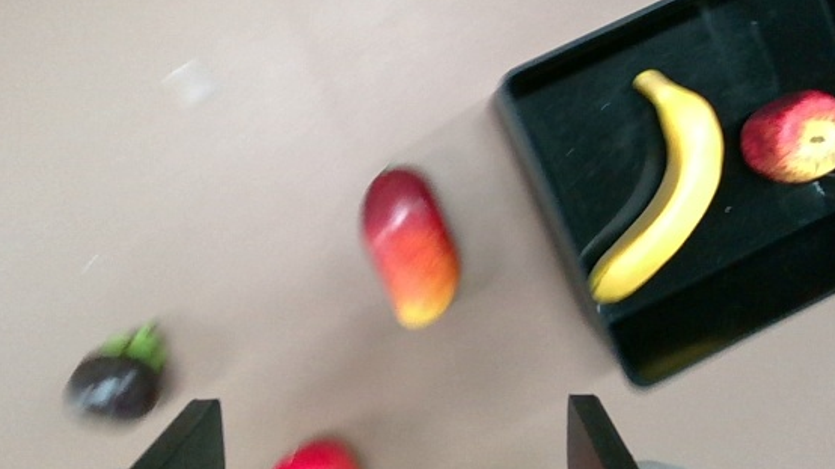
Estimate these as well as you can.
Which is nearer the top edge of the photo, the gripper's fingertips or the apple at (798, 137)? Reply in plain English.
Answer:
The apple at (798, 137) is closer to the top edge than the gripper's fingertips.
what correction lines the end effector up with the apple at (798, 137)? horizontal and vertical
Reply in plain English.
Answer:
28.6 cm to the right and 7.6 cm up to line up with the apple at (798, 137).
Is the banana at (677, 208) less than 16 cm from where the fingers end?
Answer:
No.
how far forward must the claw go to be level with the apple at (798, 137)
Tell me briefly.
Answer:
Around 28.6 cm to go.
